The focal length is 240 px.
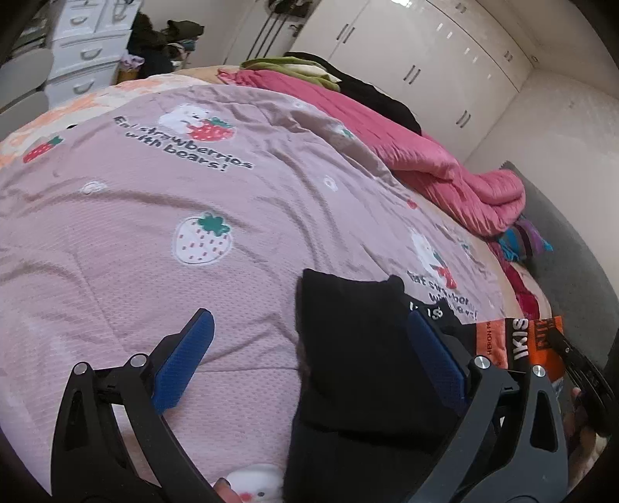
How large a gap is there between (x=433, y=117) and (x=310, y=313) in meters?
2.771

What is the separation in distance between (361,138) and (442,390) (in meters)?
0.704

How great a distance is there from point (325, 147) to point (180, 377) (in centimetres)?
54.3

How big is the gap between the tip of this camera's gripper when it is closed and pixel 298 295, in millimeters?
120

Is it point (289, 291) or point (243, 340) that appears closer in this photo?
point (243, 340)

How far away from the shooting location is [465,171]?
1090 mm

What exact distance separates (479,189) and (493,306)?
0.869m

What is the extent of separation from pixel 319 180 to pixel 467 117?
2747 millimetres

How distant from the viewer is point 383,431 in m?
0.159

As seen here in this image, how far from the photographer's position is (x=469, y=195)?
99.9 centimetres

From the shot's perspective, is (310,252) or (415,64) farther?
(415,64)

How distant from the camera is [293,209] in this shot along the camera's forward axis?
1.083 ft

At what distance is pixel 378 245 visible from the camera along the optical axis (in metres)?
0.404

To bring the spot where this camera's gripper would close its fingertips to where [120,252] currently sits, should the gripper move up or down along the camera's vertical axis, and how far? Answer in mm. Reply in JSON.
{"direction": "up", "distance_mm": 29}

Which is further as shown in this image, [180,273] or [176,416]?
[180,273]

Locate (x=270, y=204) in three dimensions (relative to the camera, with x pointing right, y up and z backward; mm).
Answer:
(-52, 57, -317)

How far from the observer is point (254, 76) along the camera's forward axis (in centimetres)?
72.4

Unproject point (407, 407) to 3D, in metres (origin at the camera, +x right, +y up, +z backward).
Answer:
(0.098, -0.161, -0.185)

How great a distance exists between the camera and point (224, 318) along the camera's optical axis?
7.35 inches

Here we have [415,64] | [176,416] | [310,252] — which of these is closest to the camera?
[176,416]

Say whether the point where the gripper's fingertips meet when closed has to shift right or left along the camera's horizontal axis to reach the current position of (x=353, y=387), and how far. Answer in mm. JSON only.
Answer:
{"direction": "right", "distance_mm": 40}

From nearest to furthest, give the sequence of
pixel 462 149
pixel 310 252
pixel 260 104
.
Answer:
pixel 310 252 → pixel 260 104 → pixel 462 149

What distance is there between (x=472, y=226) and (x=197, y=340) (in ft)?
4.163

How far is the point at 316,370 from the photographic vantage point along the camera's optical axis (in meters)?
0.186

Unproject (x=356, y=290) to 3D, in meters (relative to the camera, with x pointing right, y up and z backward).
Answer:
(0.058, -0.055, -0.288)

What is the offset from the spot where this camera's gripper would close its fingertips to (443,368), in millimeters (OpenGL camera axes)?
(50, -11, 61)

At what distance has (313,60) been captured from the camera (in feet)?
3.012
